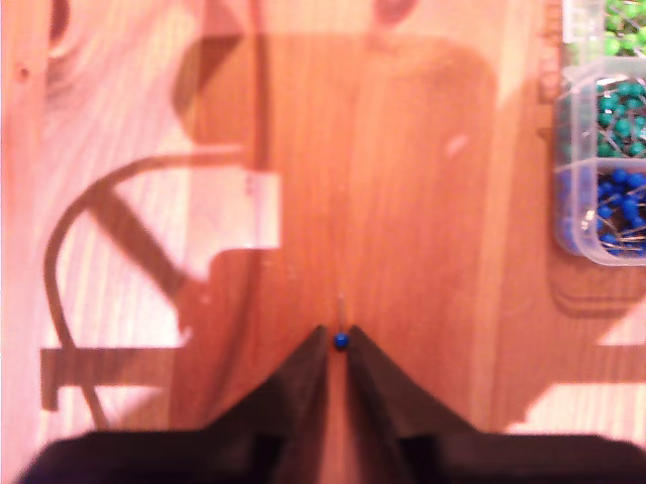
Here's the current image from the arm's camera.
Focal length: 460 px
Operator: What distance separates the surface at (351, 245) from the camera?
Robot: 133mm
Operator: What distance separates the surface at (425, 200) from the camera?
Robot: 132mm
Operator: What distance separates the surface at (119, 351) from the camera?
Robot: 133mm
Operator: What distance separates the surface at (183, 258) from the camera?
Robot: 133mm
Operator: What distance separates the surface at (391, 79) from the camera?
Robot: 131mm
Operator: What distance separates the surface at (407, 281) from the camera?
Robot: 133mm
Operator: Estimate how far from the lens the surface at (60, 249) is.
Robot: 132mm
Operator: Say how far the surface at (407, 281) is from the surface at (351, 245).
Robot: 19mm
